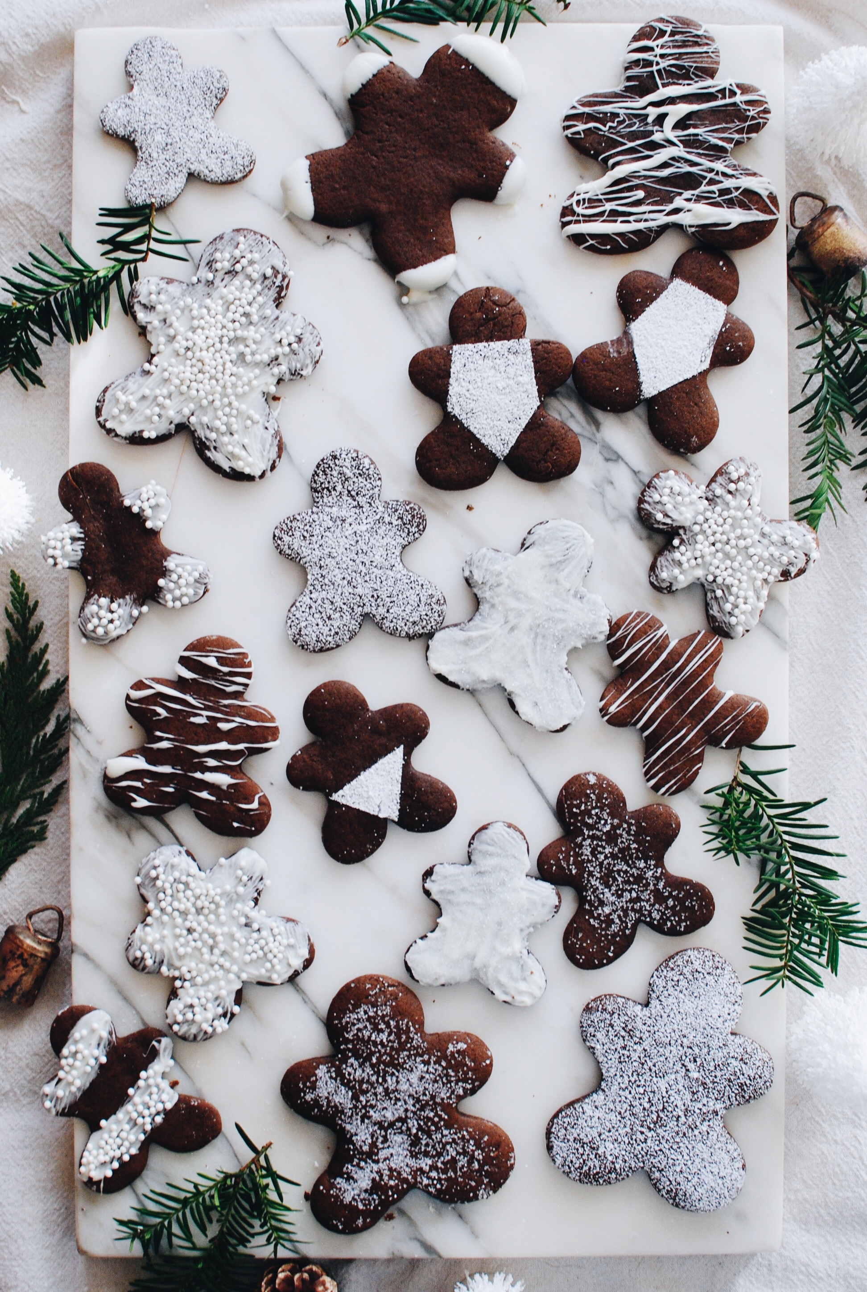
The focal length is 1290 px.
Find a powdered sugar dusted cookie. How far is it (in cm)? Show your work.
Pixel: (666, 1087)
Endpoints: (640, 1169), (707, 952)
Size in the image = √((707 − 640)² + (1169 − 952)²) = 227 px
Real size ≈ 9.2 cm
Depth = focal length × real size / size in the image = 1290 × 9.2 / 227 = 52.3 cm
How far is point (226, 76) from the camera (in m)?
0.526
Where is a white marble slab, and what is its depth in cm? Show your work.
Pixel: (393, 667)
Endpoints: (402, 43), (447, 1255)
Size in the image = √((447 − 402)² + (1255 − 43)²) = 1213 px
Real size ≈ 49.7 cm
Depth = focal length × real size / size in the image = 1290 × 49.7 / 1213 = 52.9 cm
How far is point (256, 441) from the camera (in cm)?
52.2
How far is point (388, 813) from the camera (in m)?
0.520
